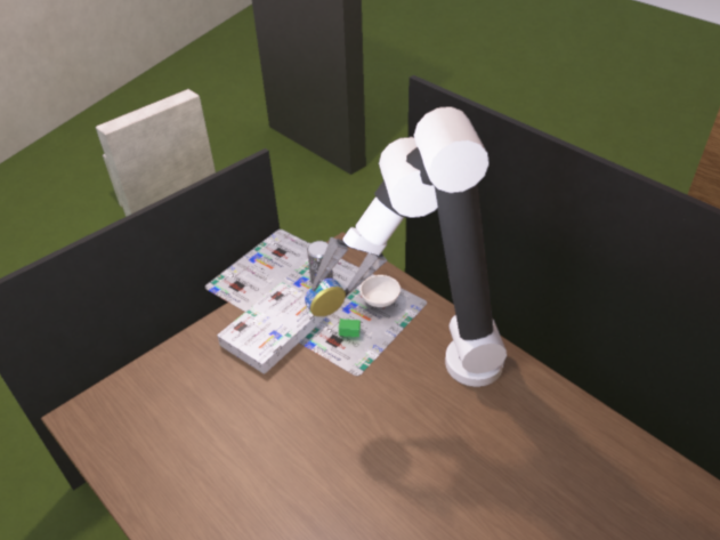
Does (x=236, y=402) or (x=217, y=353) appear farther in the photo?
(x=217, y=353)

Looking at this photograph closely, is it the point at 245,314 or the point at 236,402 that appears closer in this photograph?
the point at 236,402

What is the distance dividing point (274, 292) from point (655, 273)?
982mm

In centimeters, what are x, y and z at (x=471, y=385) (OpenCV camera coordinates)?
(27.1, 27.9, 160.5)

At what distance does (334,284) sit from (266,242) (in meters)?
0.69

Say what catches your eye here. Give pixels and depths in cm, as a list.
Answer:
- block [349, 328]: 172.0 cm
- can [325, 298]: 139.3 cm
- bowl [380, 290]: 185.6 cm
- box [269, 328]: 171.6 cm

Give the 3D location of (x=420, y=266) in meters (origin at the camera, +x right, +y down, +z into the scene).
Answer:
(0.216, -0.012, 2.374)

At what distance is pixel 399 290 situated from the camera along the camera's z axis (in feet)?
5.92

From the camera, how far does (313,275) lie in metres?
1.85

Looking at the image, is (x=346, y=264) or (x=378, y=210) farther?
(x=346, y=264)

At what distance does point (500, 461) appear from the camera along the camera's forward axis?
145.9 centimetres

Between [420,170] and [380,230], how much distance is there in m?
0.15

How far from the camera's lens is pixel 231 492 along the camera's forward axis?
1427 millimetres

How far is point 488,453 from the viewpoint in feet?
4.84

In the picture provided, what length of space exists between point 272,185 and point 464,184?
1175 mm

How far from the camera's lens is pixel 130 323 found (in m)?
2.12

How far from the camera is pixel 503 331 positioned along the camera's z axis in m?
2.20

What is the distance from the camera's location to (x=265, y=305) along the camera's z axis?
1777mm
